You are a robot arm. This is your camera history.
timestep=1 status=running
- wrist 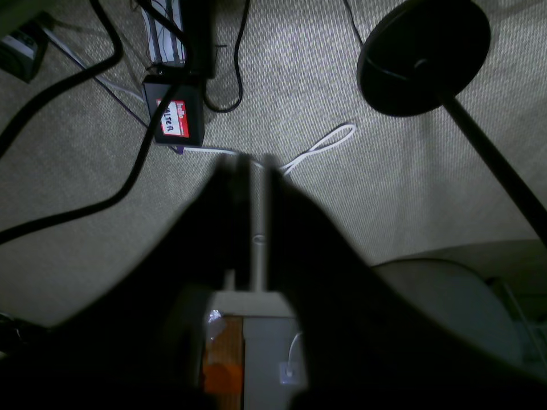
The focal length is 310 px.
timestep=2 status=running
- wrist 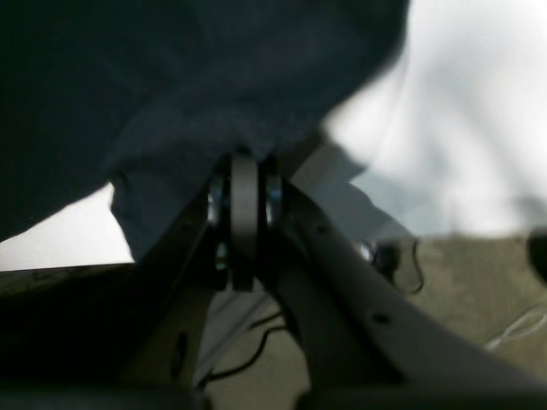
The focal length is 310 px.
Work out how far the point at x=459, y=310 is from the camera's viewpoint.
877 mm or so.

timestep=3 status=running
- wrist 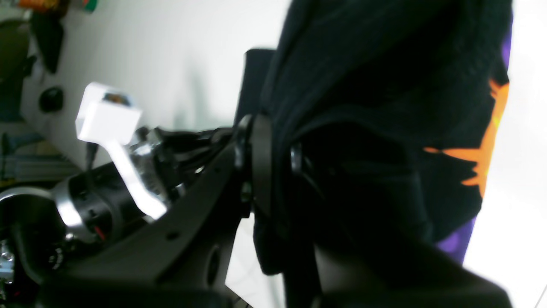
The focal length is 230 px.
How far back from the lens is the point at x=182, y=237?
Around 57 mm.

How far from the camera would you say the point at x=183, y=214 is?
About 65 mm from the camera.

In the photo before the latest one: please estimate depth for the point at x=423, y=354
Close to 50 mm.

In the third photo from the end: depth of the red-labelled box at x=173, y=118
It's roughly 578 mm from the lens.

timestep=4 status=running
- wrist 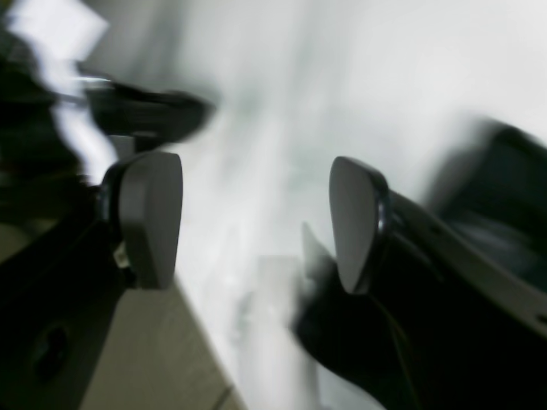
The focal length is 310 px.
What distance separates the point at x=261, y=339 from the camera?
It's roughly 303 mm from the lens.

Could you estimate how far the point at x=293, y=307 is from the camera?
About 297 mm.

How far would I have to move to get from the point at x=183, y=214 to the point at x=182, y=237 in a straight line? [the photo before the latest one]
I'd say 9 mm.

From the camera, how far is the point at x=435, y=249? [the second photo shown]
The point at x=435, y=249 sits about 860 mm away.

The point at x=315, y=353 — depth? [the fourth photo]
Depth: 282 mm.

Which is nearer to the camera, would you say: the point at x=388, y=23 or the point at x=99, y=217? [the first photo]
The point at x=388, y=23 sits closer.

